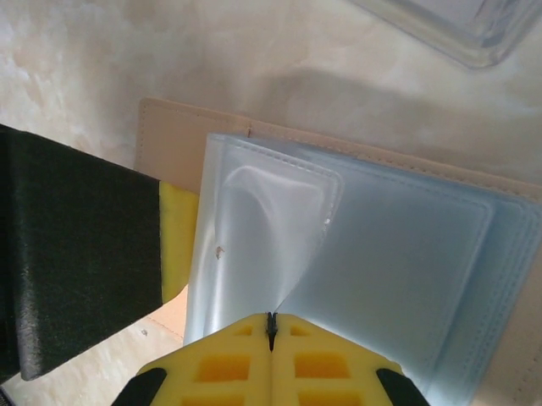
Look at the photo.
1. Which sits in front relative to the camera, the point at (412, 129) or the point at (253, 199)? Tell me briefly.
Should be the point at (412, 129).
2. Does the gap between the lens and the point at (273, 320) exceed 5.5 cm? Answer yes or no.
yes
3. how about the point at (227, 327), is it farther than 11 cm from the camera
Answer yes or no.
no
